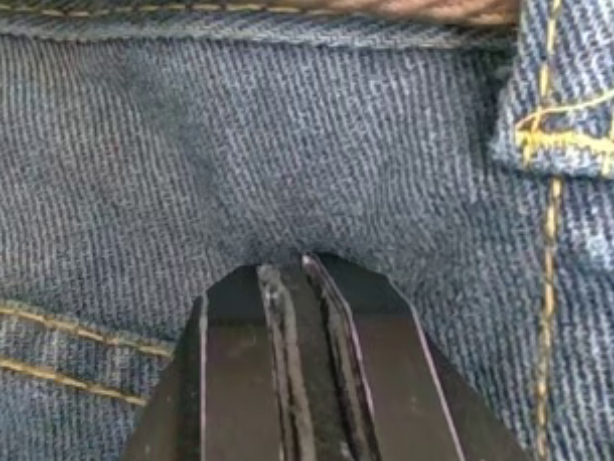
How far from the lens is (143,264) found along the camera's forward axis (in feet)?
0.331

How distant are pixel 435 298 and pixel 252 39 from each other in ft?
0.119

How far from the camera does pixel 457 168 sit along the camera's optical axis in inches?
3.39

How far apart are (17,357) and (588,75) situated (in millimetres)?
75

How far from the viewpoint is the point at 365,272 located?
0.290 ft

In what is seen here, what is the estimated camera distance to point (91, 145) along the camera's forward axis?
10.0cm

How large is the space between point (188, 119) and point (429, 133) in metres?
0.030

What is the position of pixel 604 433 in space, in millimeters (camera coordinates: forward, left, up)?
(83, -30, -21)

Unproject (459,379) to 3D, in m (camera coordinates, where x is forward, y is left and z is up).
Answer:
(0.073, -0.014, -0.013)

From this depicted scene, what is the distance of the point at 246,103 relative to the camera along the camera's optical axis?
92 mm

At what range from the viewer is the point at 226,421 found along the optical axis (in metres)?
0.065

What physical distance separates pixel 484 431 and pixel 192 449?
2.4 cm

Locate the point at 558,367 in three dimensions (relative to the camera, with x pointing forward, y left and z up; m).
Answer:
(0.084, -0.026, -0.014)

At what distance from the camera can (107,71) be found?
0.098m

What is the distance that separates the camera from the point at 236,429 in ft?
0.212

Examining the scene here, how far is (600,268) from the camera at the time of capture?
0.268 feet
